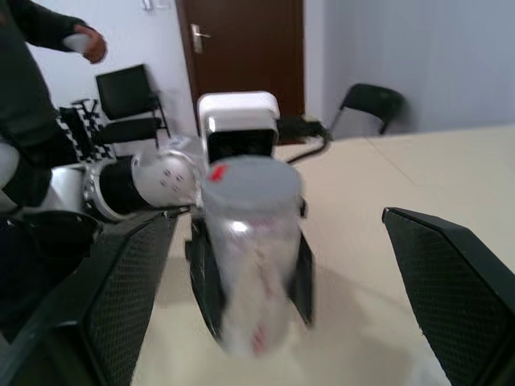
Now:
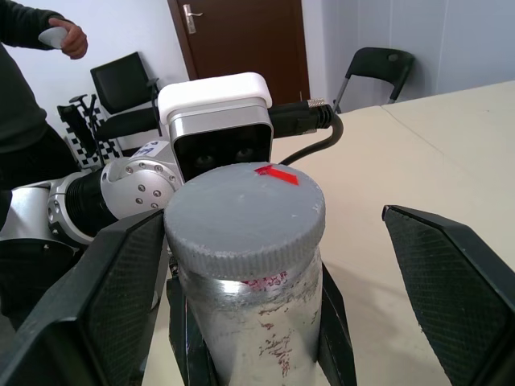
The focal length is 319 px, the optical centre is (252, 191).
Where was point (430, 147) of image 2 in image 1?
[409, 177]
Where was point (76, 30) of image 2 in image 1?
[98, 38]
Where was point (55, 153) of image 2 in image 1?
[60, 151]
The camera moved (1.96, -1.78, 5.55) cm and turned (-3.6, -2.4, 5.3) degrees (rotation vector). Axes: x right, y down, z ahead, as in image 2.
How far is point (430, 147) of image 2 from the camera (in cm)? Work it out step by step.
Same point in image 1: (409, 177)
Lens distortion: small
Without the rotation = (409, 177) rotated by (3.6, 2.4, -5.3) degrees = (424, 141)
Disparity in x = 424 - 430 = -6 px, too small to triangulate
Estimated depth ~ 49.5 cm
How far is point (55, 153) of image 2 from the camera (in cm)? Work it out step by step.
Same point in image 1: (60, 151)
Lens distortion: small
Without the rotation = (60, 151) rotated by (3.6, 2.4, -5.3) degrees = (73, 149)
Disparity in x = 73 - 55 = 18 px
Pixels from centre = 73 - 252 = -179 px
Depth = (focal length * move right - pixels from centre * move ahead) / disparity = (319 * 1.96 - (-179) * 5.55) / 18 = (625.24 - (-993.45)) / 18 = 1618.69 / 18 = 89.9 cm
